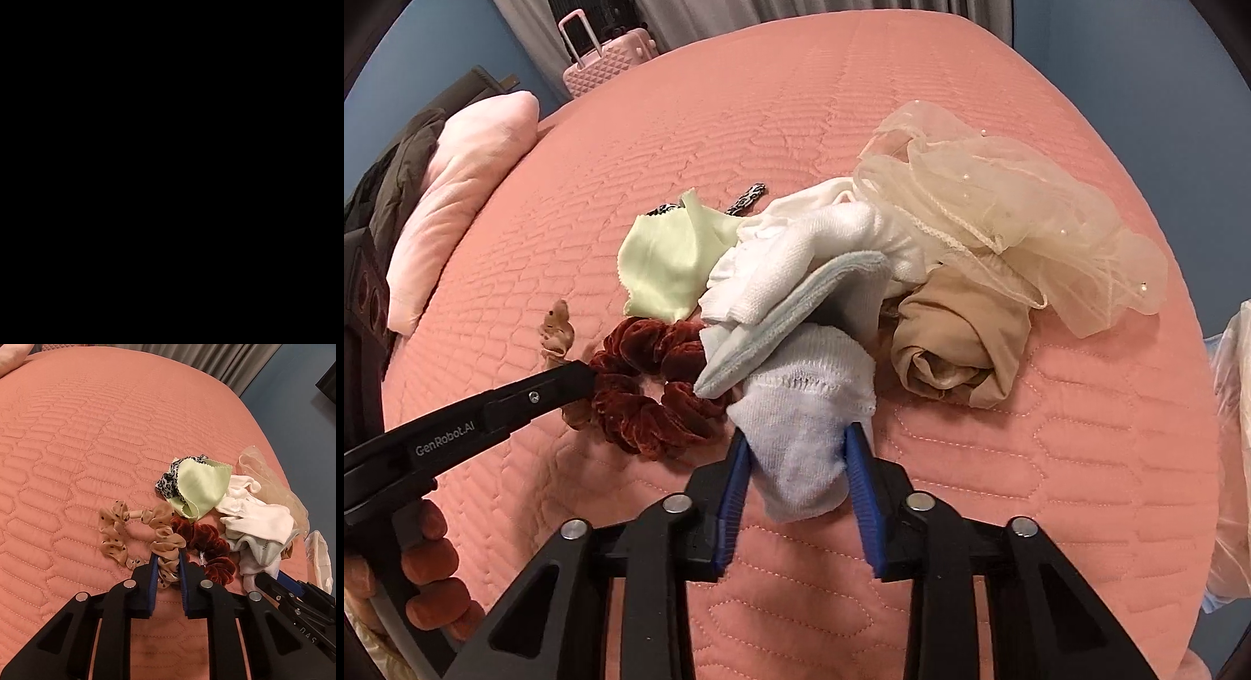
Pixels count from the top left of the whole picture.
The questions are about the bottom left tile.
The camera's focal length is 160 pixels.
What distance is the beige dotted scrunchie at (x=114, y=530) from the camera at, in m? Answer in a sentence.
Measured from the camera, the beige dotted scrunchie at (x=114, y=530) is 0.128 m away.

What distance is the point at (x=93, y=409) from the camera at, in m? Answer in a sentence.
Measured from the camera, the point at (x=93, y=409) is 0.203 m away.

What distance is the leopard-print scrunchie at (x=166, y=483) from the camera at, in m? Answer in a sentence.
Measured from the camera, the leopard-print scrunchie at (x=166, y=483) is 0.166 m away.

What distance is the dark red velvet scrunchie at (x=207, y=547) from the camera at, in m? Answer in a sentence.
Measured from the camera, the dark red velvet scrunchie at (x=207, y=547) is 0.151 m away.

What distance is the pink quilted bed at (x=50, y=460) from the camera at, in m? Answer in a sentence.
Measured from the camera, the pink quilted bed at (x=50, y=460) is 0.142 m away.

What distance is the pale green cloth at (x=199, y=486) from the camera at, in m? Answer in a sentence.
Measured from the camera, the pale green cloth at (x=199, y=486) is 0.158 m away.

